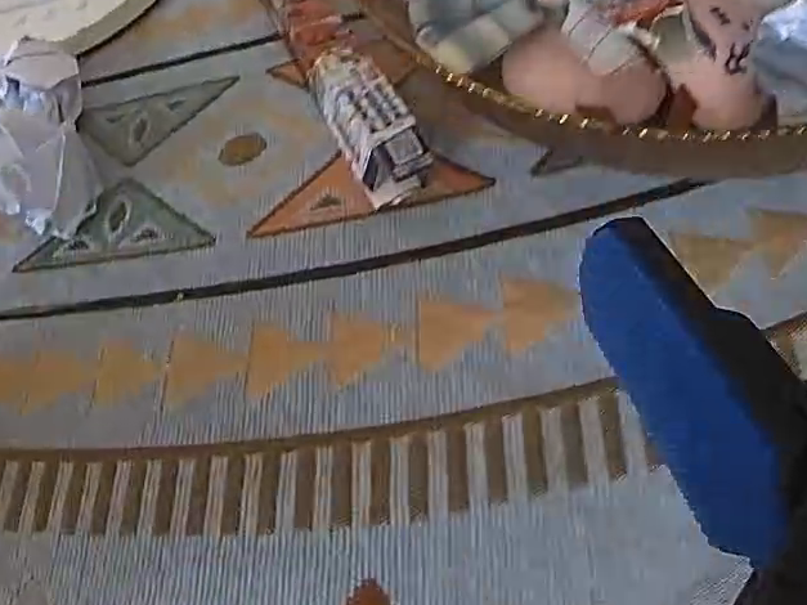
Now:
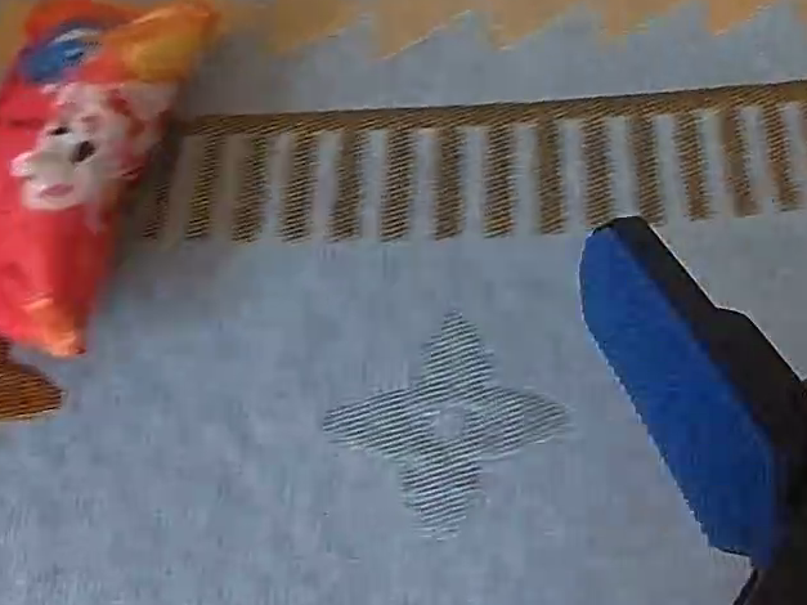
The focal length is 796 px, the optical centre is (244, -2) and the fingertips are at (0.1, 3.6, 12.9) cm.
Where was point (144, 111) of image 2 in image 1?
out of view
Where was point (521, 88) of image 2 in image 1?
[101, 438]
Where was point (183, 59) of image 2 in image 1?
out of view
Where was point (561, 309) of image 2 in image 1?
[95, 583]
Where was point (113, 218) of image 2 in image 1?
out of view
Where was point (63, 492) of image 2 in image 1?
out of view
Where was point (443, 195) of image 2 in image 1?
[41, 506]
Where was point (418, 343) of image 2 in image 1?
[14, 593]
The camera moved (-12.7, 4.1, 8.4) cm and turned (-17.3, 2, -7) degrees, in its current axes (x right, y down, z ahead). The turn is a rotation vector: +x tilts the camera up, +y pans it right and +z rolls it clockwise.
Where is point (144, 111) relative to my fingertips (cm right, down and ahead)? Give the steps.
Match in image 1: out of view, so can't triangulate
Depth by eye ~ 16.2 cm
Right of the camera = (x - centre x) * depth / focal length = (144 - 244) * 16.2 / 796 = -2.0 cm
Down from the camera = (y - centre y) * depth / focal length = (111 - (-2)) * 16.2 / 796 = 2.3 cm
Offset = (right, down, depth) - fingertips = (-2.0, 2.3, 16.2) - (0.1, 3.6, 12.9) = (-2.1, -1.3, 3.3) cm
Between the fingers? no
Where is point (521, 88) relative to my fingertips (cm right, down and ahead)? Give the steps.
Match in image 1: (101, 438)
Lens distortion: too large to triangulate
Depth by eye ~ 16.7 cm
Right of the camera ~ 6.1 cm
Down from the camera ~ 2.0 cm
Offset = (right, down, depth) - fingertips = (6.1, 2.0, 16.7) - (0.1, 3.6, 12.9) = (6.0, -1.6, 3.8) cm
Between the fingers? no
